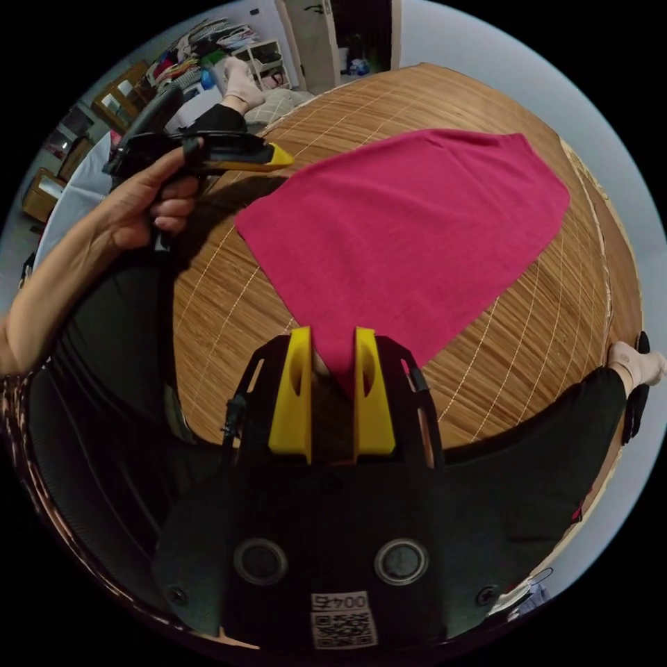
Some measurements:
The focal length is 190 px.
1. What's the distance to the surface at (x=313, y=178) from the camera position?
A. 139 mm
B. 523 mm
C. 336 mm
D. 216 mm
D. 216 mm
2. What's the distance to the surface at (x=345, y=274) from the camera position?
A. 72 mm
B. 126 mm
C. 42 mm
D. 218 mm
D. 218 mm
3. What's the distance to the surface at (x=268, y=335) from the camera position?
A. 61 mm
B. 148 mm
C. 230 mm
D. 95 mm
C. 230 mm
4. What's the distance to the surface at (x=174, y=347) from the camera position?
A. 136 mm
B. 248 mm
B. 248 mm
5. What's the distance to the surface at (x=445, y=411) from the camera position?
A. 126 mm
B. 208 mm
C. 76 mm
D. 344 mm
B. 208 mm
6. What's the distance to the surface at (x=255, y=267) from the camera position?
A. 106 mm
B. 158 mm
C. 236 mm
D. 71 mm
C. 236 mm
